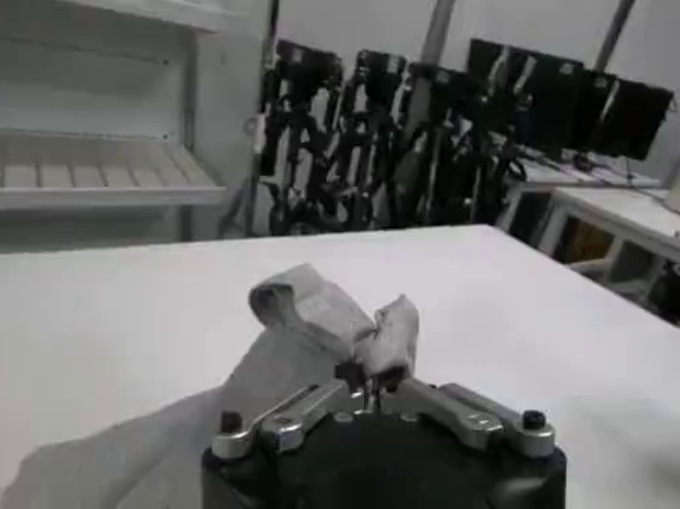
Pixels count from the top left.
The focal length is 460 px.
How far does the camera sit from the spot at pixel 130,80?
~1.19 m
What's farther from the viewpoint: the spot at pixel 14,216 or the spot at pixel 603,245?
the spot at pixel 603,245
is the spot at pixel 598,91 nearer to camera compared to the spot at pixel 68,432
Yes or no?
no
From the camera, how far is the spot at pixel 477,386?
~0.49 m
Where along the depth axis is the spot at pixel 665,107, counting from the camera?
~2.06 m
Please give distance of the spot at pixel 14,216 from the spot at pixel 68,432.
~1.07 m
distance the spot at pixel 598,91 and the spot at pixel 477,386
~1.84 m
